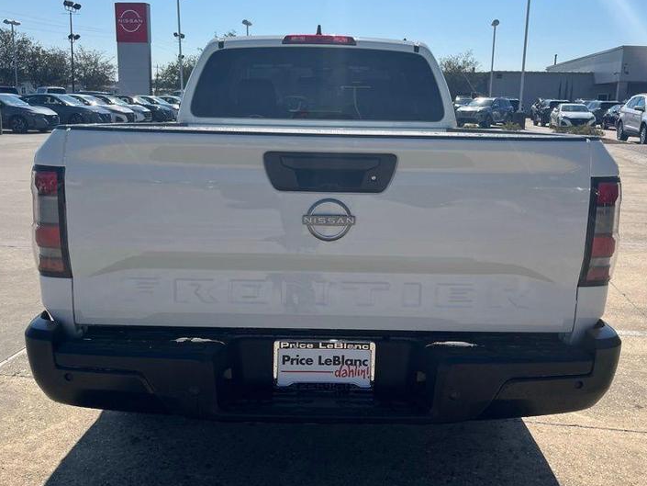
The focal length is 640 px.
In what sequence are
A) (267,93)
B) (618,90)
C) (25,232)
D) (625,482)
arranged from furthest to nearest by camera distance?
(618,90), (25,232), (267,93), (625,482)

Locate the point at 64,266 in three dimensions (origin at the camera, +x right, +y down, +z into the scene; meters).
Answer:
(-0.98, 0.09, 2.44)

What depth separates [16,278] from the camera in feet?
19.6

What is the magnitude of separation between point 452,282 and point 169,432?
6.07 feet

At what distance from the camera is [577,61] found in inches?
3048

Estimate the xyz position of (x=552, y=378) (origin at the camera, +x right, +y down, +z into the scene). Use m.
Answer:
(0.87, 0.51, 2.48)

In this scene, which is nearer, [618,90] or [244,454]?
[244,454]

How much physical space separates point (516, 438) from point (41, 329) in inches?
96.0

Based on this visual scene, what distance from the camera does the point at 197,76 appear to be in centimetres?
442

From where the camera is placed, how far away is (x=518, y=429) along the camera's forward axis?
3582mm

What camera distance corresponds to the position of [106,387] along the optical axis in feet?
8.10

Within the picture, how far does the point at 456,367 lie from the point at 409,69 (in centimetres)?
269

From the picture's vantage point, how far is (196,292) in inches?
96.4

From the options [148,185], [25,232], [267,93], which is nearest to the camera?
[148,185]

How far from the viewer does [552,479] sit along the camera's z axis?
10.2 feet

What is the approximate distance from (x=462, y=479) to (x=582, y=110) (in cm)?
3712

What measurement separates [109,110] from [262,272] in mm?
28814

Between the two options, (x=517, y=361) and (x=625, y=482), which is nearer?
(x=517, y=361)

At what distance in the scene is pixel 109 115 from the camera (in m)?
28.2

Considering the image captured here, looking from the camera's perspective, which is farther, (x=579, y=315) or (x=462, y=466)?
(x=462, y=466)

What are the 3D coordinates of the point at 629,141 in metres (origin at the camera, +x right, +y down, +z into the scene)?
(12.93, -4.32, 27.34)

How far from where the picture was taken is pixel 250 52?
4419 mm

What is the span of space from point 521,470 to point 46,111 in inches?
1069
